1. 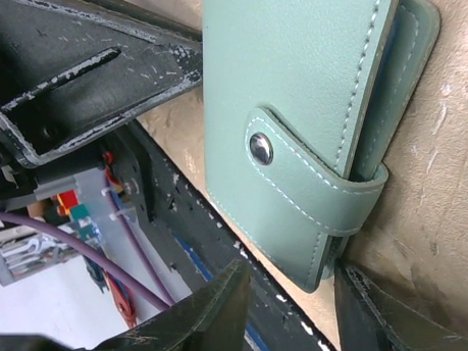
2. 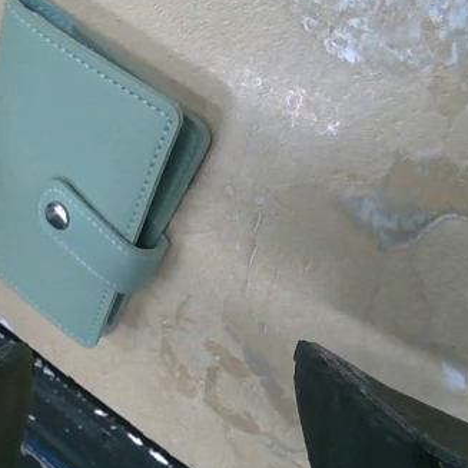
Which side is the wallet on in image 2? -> left
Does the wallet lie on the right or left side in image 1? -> right
